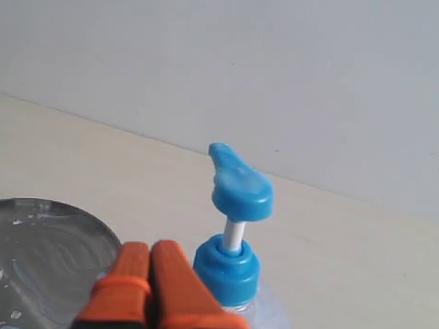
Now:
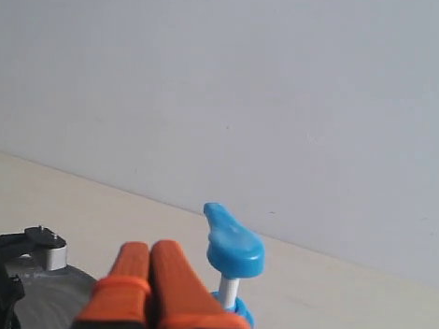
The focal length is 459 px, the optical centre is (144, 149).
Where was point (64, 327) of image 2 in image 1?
[70, 267]
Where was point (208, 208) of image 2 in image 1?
[214, 150]
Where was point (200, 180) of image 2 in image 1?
[205, 120]
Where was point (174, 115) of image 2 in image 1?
[178, 52]
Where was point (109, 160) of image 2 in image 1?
[112, 100]
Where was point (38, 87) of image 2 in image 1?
[36, 24]
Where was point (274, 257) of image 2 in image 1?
[279, 197]
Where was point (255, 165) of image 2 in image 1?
[263, 104]
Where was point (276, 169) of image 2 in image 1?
[284, 108]
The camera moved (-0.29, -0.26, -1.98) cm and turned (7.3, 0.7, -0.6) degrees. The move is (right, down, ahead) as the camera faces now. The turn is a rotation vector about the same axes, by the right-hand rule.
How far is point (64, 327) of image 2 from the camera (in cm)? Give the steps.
Same point in image 1: (70, 267)
Lens distortion: small
Without the rotation = (70, 267) rotated by (-7.3, -0.7, 0.6) degrees = (59, 331)
Parallax in x = 59 - 64 = -5 px, too small to triangulate
Depth by eye ~ 53.2 cm
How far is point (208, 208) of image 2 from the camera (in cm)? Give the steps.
Same point in image 1: (214, 150)
Lens distortion: small
Without the rotation = (214, 150) rotated by (-7.3, -0.7, 0.6) degrees = (209, 209)
Parallax in x = 209 - 208 = 1 px, too small to triangulate
Depth by eye ~ 27.8 cm
